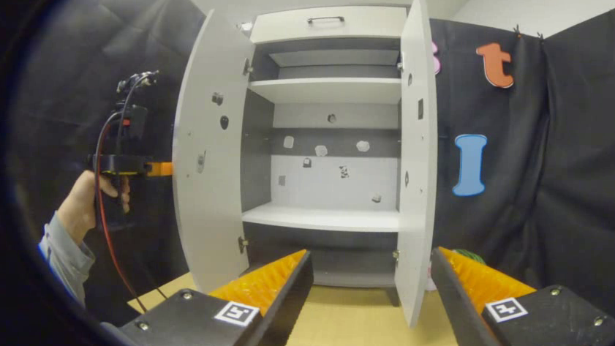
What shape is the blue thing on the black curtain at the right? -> It is shaped like a capital letter I, with a wider top and bottom.
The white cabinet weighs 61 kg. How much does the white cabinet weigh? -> 61 kg
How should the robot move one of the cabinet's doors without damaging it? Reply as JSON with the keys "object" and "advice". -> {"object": "cabinet door", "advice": "Hold it near its free edge and swing it slowly around its hinges, without forcing it."}
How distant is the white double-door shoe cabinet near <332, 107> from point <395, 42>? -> Approximately 15.6 inches
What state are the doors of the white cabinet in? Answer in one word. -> Open
